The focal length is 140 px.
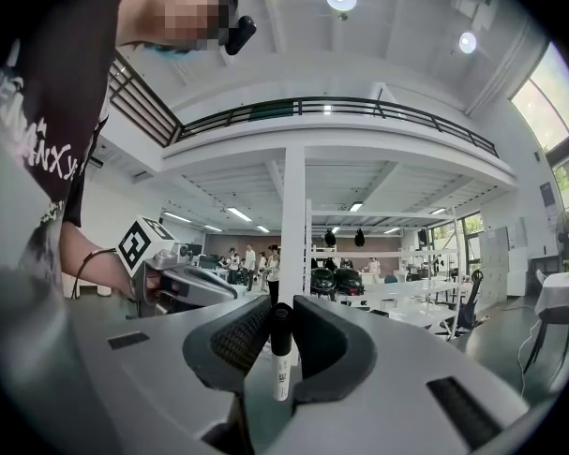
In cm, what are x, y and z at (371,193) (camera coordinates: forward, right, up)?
(267.2, 182.2, 71.9)

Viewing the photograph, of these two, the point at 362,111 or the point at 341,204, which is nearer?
the point at 362,111

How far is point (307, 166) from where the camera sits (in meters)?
2.34

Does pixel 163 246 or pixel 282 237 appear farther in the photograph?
pixel 282 237

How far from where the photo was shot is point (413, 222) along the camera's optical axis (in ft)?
5.22

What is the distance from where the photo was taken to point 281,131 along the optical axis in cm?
166.8

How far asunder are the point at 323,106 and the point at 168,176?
3.11 m

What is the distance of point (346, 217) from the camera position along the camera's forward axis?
5.326ft

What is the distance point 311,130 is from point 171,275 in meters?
2.00

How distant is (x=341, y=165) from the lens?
87.53 inches

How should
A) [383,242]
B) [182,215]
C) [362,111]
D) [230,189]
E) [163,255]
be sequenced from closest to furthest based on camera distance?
[163,255] → [362,111] → [230,189] → [182,215] → [383,242]

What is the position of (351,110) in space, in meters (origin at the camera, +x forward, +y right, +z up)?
(1.785, 1.069, 1.870)

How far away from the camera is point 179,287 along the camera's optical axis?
0.17m

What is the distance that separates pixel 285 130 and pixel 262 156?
1.509ft

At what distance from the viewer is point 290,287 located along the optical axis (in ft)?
4.08

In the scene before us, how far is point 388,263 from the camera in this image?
228.83 inches

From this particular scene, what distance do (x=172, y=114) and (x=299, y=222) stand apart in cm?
348.3

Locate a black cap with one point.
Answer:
[280, 353]
